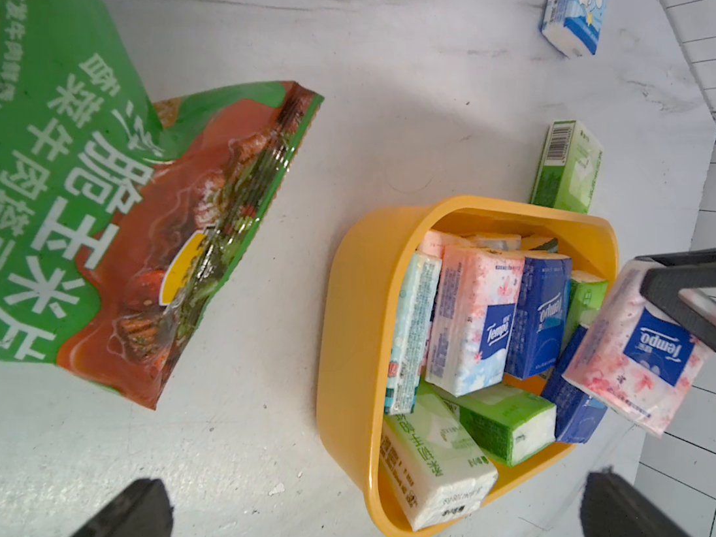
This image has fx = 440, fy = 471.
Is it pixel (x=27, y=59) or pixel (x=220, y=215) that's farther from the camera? pixel (x=220, y=215)
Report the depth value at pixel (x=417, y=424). 24.0 centimetres
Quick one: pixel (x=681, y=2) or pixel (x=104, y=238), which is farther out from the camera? pixel (x=681, y=2)
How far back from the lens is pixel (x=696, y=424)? 68.4 centimetres
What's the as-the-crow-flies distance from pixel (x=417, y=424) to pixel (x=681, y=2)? 53.9 centimetres
